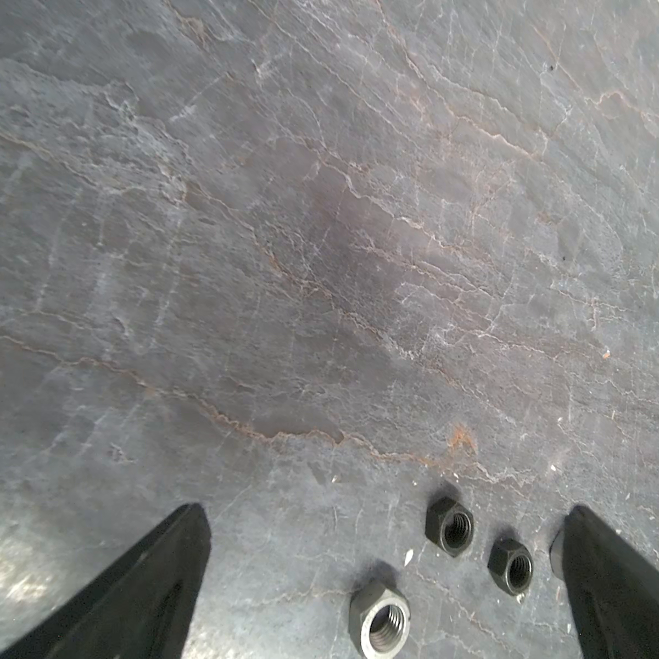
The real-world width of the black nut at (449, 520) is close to 0.026 m.
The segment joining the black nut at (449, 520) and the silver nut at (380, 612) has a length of 0.049 m.
